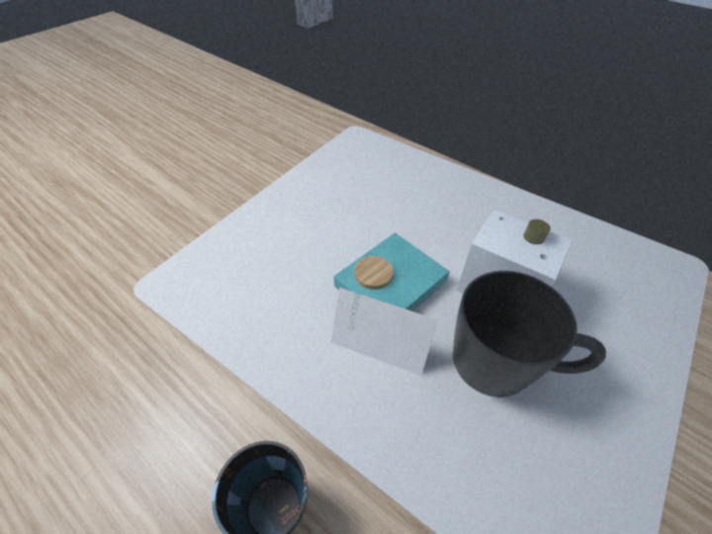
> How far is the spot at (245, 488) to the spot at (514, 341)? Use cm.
roughly 24cm
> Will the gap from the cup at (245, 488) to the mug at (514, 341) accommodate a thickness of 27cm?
no
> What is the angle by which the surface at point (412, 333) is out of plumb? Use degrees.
roughly 25°
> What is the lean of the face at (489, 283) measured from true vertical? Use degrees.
roughly 3°
